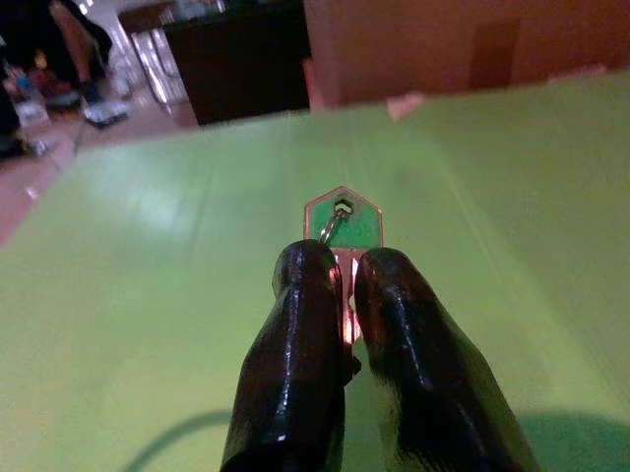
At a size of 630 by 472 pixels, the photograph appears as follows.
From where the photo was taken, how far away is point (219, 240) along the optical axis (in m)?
0.270

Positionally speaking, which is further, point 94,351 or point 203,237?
point 203,237

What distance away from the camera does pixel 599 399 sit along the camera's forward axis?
16.1 cm

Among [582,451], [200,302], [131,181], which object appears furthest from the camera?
[131,181]

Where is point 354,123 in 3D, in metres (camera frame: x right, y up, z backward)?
(0.037, 0.098, -0.364)

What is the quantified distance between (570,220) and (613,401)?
0.113m

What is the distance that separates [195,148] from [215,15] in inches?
19.43

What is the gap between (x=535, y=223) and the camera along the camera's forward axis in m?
0.241

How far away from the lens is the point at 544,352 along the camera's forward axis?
179 millimetres

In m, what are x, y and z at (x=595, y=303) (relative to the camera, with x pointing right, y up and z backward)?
(0.137, -0.035, -0.194)

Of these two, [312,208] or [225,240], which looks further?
[225,240]

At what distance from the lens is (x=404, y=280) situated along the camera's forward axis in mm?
79

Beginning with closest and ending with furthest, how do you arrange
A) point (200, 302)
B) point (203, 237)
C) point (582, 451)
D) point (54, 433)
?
point (582, 451)
point (54, 433)
point (200, 302)
point (203, 237)

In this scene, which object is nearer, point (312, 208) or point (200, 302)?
point (312, 208)

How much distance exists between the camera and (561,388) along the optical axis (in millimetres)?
166

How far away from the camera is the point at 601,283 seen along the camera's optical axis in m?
0.202

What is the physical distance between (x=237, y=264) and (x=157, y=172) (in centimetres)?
15.7

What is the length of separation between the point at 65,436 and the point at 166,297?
3.18 inches

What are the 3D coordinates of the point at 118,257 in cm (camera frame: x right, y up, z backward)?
(-13.3, -1.8, -27.4)

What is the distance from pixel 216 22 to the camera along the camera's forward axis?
29.02 inches

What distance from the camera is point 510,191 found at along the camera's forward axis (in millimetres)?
265

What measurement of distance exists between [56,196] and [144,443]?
0.870ft

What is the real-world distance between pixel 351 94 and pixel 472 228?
0.243 m
